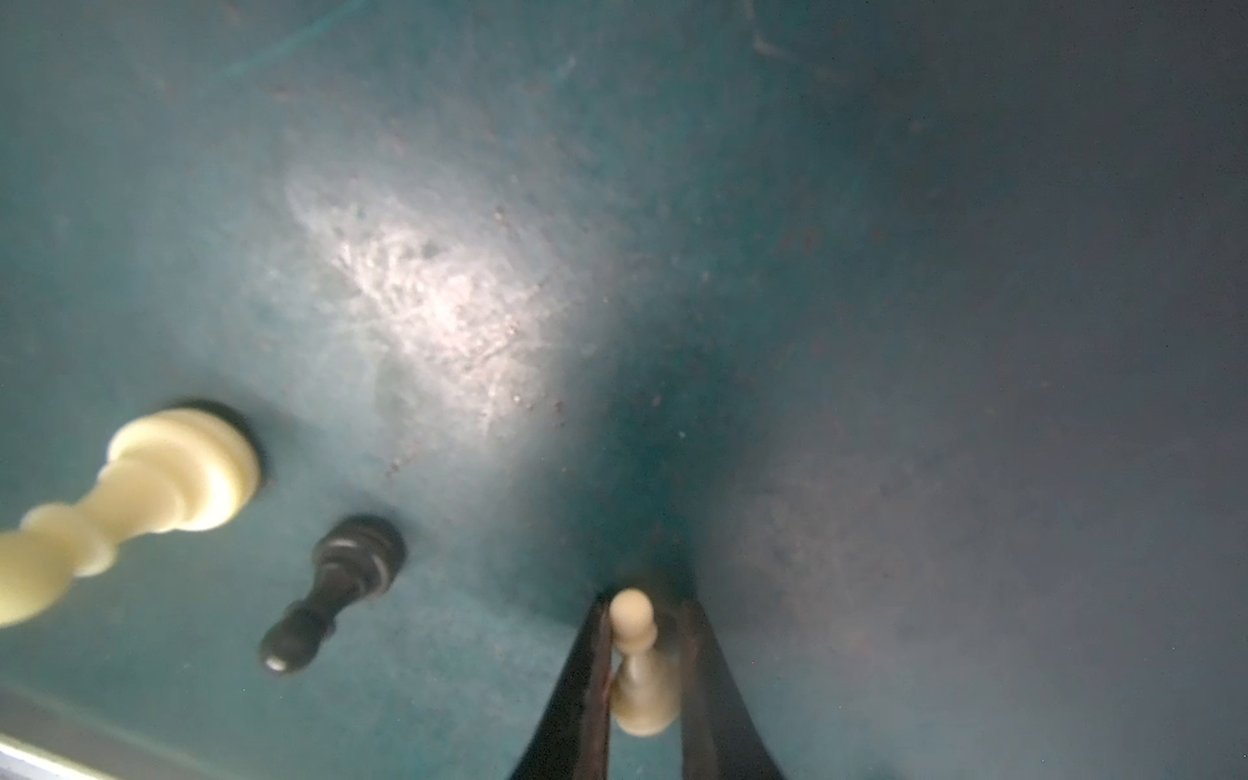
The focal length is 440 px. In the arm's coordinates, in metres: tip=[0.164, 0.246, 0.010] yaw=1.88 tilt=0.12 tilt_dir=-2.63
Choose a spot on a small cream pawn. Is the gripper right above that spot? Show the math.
Small cream pawn: at (635, 682)
Going straight down, the gripper lands at: (632, 634)
Offset right in the image: about 0.001 m
Offset up in the image: about -0.010 m
Image right, in the arm's axes = (cos(yaw), sin(yaw)) = (cos(1.88), sin(1.88)) = (-0.304, 0.953)
Image up, in the arm's axes = (-sin(yaw), cos(yaw)) = (-0.953, -0.304)
Move = offset right * image right + offset up * image up = 0.001 * (-0.304, 0.953) + (-0.010) * (-0.953, -0.304) = (0.009, 0.004) m
New position = tip + move = (0.164, 0.246) + (0.009, 0.004) = (0.173, 0.250) m
Length of the move = sqrt(0.009^2 + 0.004^2) = 0.010 m
Lined up (within 0.02 m)? 0.010 < 0.02, so yes
